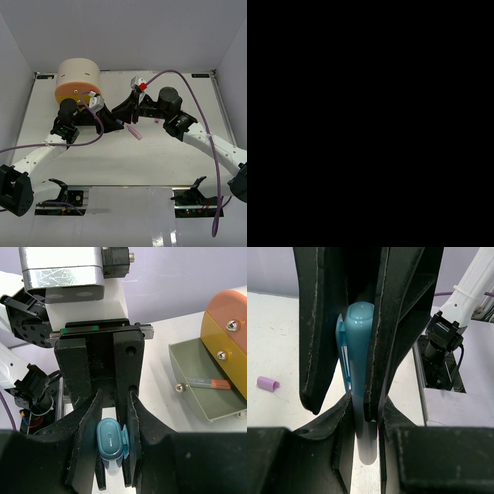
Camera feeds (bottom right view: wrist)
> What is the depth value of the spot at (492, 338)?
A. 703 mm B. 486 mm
A.
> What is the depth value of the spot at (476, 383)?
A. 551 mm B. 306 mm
A.
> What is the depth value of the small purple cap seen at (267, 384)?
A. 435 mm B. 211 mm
A.
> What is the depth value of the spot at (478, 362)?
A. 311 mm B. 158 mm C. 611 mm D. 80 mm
C.
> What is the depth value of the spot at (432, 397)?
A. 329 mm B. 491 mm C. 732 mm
B.
